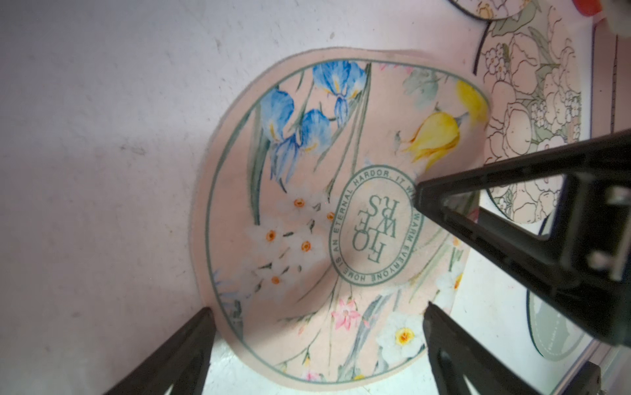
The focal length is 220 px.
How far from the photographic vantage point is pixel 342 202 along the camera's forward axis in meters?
0.120

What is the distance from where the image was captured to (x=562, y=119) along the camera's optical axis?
0.709 feet

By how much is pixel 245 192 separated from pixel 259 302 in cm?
5.0

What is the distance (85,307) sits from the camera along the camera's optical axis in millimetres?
80

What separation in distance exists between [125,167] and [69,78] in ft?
0.102

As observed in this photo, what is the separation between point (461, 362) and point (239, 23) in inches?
5.75

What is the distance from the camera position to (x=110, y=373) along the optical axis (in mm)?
84

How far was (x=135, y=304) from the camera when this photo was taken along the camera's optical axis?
0.086 meters

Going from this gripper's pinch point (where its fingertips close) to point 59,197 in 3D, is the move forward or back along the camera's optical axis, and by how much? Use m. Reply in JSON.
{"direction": "back", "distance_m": 0.020}

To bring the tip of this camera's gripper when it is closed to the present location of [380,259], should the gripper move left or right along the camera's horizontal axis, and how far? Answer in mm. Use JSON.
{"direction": "right", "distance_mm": 38}

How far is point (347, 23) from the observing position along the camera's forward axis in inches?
4.57

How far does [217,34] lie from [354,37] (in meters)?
0.069

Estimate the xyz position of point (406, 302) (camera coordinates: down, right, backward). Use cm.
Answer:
(6.6, 5.8, -14.3)

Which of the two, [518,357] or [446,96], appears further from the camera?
[518,357]

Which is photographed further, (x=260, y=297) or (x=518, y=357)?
(x=518, y=357)

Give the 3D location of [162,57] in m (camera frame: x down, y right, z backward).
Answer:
(-0.049, -0.059, -0.085)

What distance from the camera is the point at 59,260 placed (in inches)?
3.01

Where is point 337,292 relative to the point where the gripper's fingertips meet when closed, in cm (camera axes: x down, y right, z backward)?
(0.1, 1.2, -2.7)

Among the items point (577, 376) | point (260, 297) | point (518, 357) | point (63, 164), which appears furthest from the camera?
point (577, 376)

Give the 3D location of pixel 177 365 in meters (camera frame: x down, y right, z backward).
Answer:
(0.052, -0.045, -0.071)

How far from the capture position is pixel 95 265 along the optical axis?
8.0cm

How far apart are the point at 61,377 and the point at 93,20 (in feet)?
0.387

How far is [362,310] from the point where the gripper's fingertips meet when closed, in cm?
4.6

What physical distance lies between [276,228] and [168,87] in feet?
0.229

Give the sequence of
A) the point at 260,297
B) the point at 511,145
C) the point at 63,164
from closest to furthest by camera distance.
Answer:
the point at 63,164, the point at 260,297, the point at 511,145

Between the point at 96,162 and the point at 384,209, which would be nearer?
the point at 96,162

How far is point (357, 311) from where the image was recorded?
12.9 cm
